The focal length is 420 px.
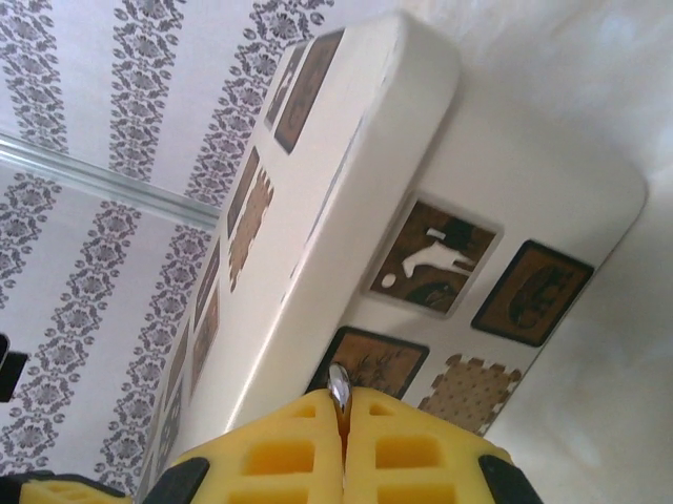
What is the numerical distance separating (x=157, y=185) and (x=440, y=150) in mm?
776

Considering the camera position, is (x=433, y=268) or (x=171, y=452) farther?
(x=171, y=452)

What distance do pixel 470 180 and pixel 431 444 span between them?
0.056 metres

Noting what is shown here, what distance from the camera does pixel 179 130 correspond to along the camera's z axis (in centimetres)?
62.1

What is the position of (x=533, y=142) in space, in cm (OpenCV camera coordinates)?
(4.5, -2.6, 9.4)

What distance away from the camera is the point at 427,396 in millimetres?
119

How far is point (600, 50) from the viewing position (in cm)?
14.0

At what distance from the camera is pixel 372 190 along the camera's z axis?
3.30 inches

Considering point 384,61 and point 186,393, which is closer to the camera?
point 384,61

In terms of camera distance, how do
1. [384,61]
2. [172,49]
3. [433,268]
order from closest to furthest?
1. [384,61]
2. [433,268]
3. [172,49]

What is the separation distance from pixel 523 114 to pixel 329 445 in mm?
80

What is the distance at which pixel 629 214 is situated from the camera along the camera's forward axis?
0.110 meters

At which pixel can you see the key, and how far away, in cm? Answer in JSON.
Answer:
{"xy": [338, 385], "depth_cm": 8.9}

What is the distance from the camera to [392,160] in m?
0.082

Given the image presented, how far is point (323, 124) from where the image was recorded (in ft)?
0.339

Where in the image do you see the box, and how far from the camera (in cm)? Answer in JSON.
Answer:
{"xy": [421, 159], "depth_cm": 8.4}

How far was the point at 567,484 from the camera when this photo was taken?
0.107m

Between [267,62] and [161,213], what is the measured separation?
0.421 m

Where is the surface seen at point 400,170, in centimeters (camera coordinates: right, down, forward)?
(1.3, -1.7, 8.4)
